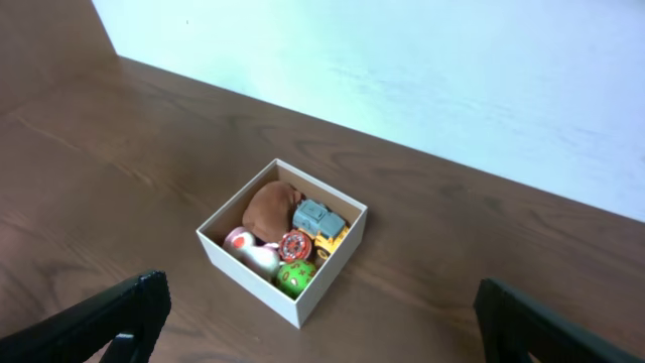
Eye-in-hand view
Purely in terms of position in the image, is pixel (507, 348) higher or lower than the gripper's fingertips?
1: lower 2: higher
1
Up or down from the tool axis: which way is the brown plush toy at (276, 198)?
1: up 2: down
2
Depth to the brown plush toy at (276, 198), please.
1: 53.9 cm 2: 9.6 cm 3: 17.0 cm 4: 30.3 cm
1
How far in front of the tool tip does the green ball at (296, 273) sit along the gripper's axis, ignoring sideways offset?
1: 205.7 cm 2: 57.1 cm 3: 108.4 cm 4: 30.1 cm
4
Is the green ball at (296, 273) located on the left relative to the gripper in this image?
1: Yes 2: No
1
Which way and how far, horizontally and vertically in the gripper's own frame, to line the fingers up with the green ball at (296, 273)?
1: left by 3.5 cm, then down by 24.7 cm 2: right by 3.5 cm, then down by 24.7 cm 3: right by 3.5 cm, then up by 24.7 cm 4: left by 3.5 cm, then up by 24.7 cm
1
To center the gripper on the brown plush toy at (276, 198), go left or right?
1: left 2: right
1
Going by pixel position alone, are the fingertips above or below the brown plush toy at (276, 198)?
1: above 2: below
2
